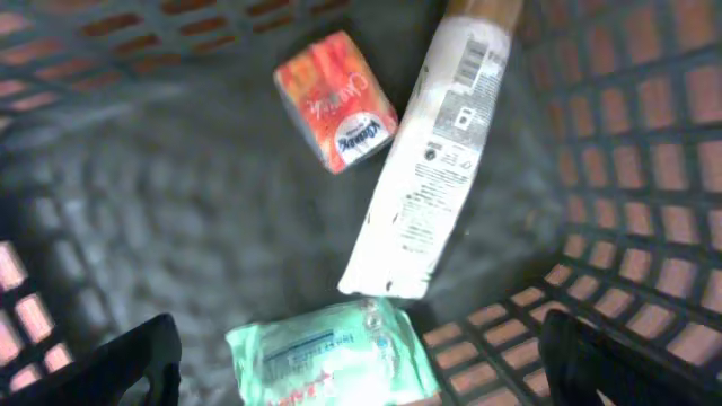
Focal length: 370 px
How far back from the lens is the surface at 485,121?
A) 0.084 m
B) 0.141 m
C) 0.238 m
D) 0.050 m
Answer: C
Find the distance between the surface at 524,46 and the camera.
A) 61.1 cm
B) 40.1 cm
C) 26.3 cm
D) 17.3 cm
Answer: C
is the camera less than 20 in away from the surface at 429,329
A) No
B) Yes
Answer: B
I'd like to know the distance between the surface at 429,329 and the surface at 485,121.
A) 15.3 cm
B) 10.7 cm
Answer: A
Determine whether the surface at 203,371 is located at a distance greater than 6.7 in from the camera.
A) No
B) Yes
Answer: B
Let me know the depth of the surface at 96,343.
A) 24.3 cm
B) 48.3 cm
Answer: A
